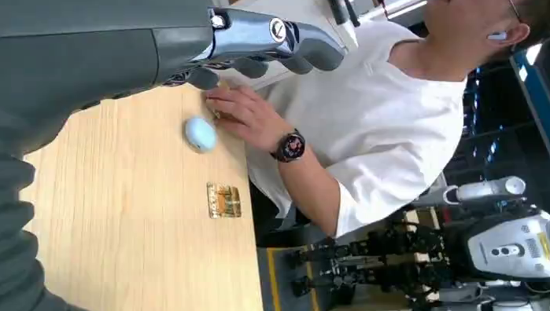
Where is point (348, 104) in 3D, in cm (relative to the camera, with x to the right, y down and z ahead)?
(13.8, -9.7, 65.9)

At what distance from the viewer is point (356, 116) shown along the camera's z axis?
0.650m

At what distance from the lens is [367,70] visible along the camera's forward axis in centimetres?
66.6

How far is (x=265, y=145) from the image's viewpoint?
0.587 meters

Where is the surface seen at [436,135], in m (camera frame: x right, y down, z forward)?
(0.287, -0.036, 0.627)

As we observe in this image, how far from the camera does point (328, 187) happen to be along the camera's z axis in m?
0.597

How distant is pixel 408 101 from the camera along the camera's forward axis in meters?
0.635

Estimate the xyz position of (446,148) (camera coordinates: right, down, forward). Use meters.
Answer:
(0.311, -0.014, 0.639)

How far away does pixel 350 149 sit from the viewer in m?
0.653

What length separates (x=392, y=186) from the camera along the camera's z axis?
61.4 cm

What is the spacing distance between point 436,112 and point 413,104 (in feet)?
0.142

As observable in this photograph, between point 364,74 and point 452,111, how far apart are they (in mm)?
171

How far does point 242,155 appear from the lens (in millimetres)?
649

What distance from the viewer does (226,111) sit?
1.867ft

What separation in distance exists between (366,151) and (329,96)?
130mm
